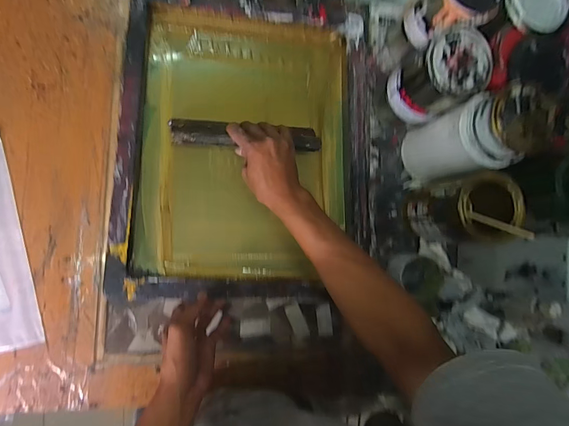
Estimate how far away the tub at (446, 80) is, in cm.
50.7
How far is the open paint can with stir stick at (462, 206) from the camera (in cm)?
52.9
